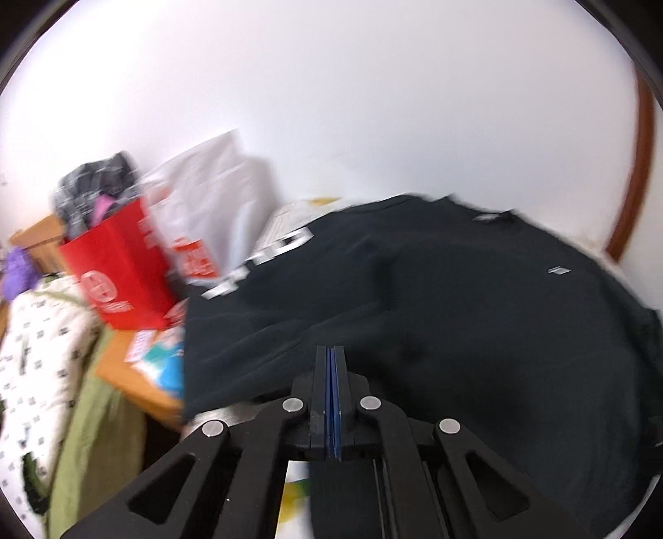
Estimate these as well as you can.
Can you tell me whether pixel (407, 477) or pixel (220, 309) is closer to the camera?
=> Depth-wise, of pixel (407, 477) and pixel (220, 309), the nearer is pixel (407, 477).
the depth at pixel (184, 199)?
=> Pixel (184, 199) has a depth from the camera of 35.6 cm.
Depth estimate for pixel (171, 311), please.
=> The distance from the camera to pixel (171, 311) is 45.8 cm.
How much further away from here is pixel (218, 176) than pixel (414, 365)?
=> The additional distance from the camera to pixel (218, 176), beyond pixel (414, 365), is 16.2 cm.
I want to know how far pixel (477, 371) is from the camera.
=> Looking through the camera, pixel (477, 371) is about 20.6 cm away.
